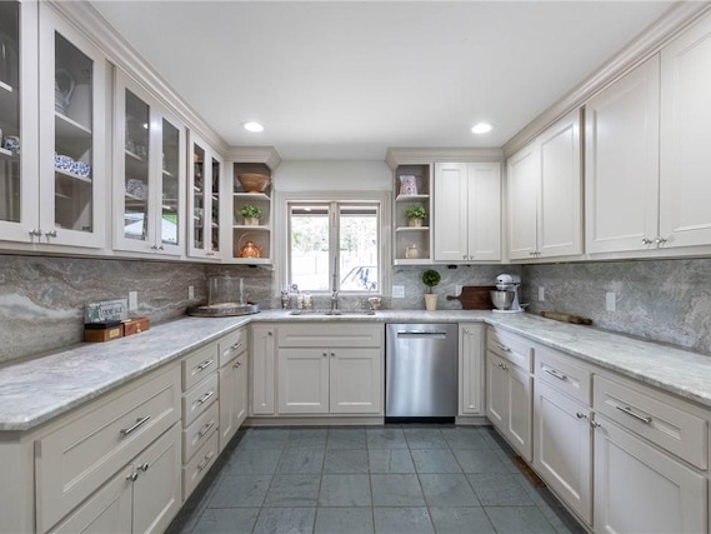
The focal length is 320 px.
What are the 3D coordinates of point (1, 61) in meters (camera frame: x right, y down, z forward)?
(-1.21, -0.70, 1.13)

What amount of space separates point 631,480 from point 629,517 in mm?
157

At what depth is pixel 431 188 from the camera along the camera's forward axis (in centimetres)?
300

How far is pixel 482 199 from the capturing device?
3.00 meters

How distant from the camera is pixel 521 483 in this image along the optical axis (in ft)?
6.59

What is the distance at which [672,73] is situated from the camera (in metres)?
1.39

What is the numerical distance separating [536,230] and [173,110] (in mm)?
2724

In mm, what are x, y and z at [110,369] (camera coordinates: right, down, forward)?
(-953, 399, 1283)

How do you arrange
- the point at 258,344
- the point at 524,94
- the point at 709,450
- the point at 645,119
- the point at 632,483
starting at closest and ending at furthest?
1. the point at 709,450
2. the point at 632,483
3. the point at 645,119
4. the point at 524,94
5. the point at 258,344

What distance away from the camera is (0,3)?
1134 mm

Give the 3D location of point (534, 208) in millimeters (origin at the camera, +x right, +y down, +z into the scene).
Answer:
(1418, -466, 2533)

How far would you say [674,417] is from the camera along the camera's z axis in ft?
3.64

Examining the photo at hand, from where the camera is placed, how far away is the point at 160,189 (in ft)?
6.47

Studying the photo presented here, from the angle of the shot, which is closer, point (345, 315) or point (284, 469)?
point (284, 469)

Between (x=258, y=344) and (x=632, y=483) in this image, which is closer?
(x=632, y=483)

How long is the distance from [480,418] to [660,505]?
167 cm

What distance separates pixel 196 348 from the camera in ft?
6.00

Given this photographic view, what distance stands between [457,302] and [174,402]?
257cm

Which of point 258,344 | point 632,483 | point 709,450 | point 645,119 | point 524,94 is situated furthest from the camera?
point 258,344

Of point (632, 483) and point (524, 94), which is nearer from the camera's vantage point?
point (632, 483)

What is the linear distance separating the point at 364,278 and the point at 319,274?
1.56 feet

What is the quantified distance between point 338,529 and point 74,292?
1859 mm

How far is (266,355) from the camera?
108 inches
